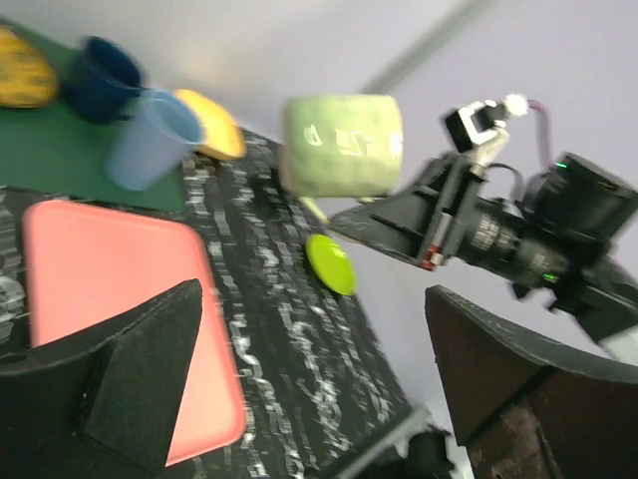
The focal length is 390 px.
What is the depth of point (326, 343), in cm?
71.3
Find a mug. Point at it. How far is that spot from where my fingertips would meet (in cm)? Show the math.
Where the fingertips would meet: pixel (315, 293), depth: about 14.9 cm
Mug: pixel (341, 144), depth: about 29.4 cm
Ahead = object depth - fingertip depth = 29.4 - 14.9 = 14.5 cm
Right of the fingertips: about 1.8 cm
Down from the fingertips: about -9.4 cm
Distance = sqrt(ahead^2 + right^2 + down^2) = sqrt(14.5^2 + 1.8^2 + (-9.4)^2) = 17.4 cm
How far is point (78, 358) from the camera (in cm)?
7.5
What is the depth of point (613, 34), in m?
0.73
